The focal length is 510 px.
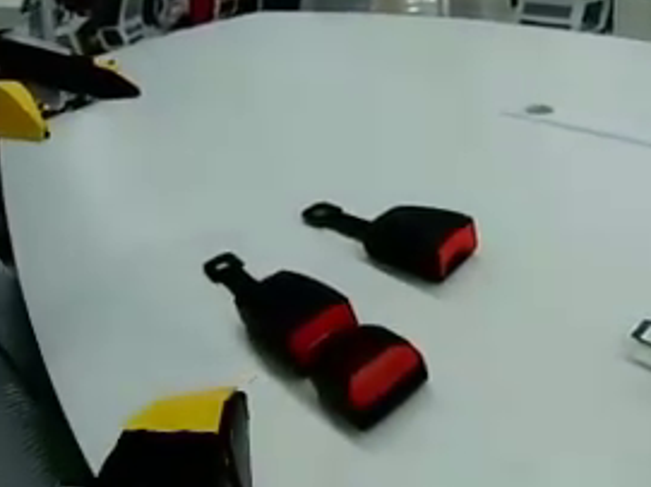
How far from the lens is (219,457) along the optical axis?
0.310 feet

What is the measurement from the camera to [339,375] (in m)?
0.245

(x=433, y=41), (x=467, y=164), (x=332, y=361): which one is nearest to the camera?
(x=332, y=361)

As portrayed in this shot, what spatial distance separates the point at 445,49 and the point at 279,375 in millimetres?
878

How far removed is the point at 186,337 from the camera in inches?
13.20

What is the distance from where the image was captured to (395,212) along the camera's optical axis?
1.225ft

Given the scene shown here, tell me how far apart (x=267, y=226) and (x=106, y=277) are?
15.3 cm

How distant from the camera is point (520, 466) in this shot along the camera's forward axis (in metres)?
0.208

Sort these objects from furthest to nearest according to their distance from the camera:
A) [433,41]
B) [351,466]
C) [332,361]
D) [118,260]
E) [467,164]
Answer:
[433,41]
[467,164]
[118,260]
[332,361]
[351,466]

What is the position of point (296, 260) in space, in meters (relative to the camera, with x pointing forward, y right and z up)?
(0.393, -0.023, -0.013)

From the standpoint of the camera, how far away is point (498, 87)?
69.5 centimetres

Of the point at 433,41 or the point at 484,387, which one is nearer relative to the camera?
the point at 484,387

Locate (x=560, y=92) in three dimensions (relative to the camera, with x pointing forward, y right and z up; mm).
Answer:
(647, 328, 217)

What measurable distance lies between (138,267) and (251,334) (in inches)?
6.26

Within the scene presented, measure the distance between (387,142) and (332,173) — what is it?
3.65 inches

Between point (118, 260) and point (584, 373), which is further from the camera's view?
point (118, 260)

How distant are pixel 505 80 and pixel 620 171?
36.3cm

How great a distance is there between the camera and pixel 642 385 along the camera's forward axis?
0.730 ft

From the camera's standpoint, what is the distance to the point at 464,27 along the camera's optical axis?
117.6cm

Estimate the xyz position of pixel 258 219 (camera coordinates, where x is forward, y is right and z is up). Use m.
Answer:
(0.459, -0.061, 0.020)

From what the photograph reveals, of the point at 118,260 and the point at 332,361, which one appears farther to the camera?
the point at 118,260

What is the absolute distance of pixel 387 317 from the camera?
0.318 metres

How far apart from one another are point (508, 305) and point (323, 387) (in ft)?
0.426
